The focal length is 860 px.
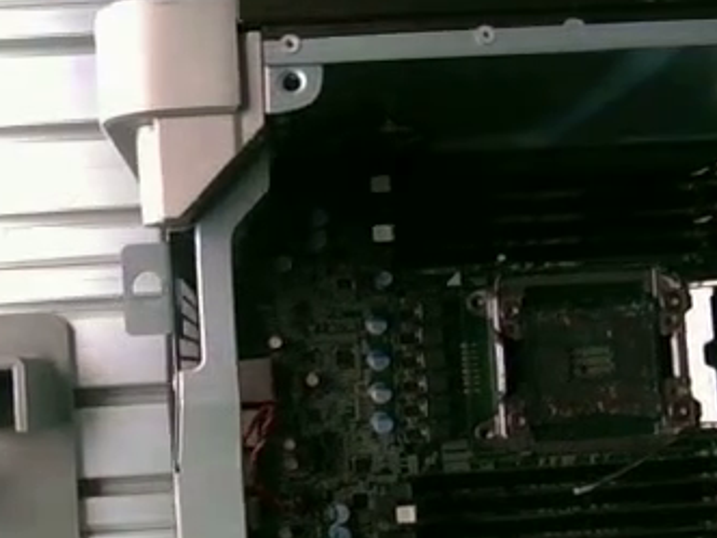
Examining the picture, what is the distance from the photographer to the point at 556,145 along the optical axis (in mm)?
381

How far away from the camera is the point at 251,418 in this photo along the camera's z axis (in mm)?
329

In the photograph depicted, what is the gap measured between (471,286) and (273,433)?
0.10m

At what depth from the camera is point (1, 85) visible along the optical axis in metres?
0.38

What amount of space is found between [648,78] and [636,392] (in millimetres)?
139

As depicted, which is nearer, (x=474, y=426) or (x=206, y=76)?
(x=206, y=76)

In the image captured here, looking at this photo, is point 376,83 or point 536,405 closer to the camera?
point 376,83

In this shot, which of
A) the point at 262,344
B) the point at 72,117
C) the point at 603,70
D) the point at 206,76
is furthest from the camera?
the point at 72,117

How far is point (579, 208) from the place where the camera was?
38.1 cm

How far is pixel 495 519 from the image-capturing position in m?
0.36

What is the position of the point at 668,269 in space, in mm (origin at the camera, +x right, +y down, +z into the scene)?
(132, 1, 383)

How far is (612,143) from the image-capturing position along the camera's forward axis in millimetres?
383

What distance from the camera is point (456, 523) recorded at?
35.8 cm

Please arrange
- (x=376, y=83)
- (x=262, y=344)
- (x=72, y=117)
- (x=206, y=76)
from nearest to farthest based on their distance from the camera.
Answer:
(x=206, y=76) < (x=376, y=83) < (x=262, y=344) < (x=72, y=117)

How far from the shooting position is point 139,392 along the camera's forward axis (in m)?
0.37

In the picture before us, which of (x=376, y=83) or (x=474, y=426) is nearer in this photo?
(x=376, y=83)

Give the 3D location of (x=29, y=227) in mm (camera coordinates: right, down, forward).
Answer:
(-147, -19, 373)

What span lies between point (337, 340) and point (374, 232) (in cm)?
4.8

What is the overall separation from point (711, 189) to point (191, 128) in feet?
0.83

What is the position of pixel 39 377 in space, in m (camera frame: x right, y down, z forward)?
(-0.132, 0.044, 0.342)

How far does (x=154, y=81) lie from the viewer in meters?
0.21

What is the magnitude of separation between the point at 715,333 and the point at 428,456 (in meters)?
0.13

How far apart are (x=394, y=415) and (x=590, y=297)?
98 mm
